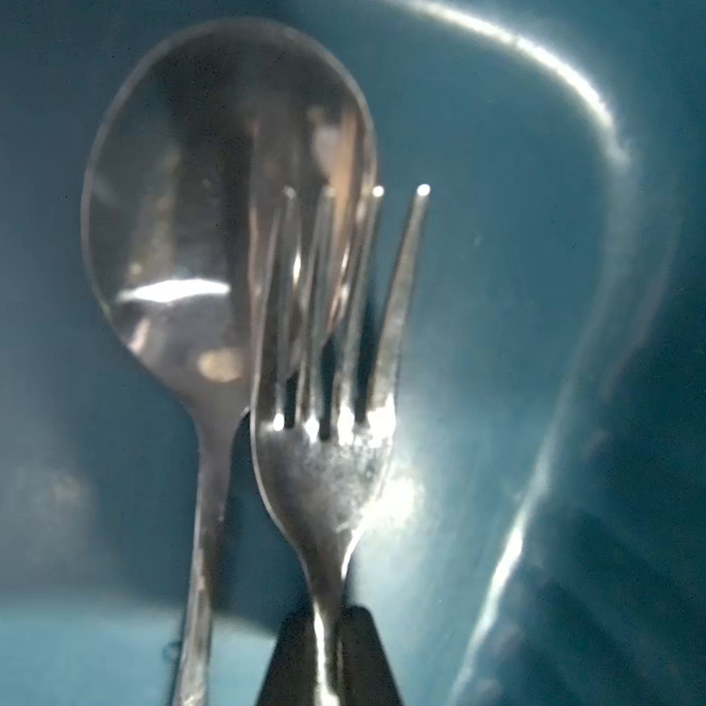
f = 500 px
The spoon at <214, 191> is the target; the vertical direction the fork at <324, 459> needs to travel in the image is up.
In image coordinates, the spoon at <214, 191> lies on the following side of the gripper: left.
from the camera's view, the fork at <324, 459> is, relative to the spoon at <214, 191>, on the right.
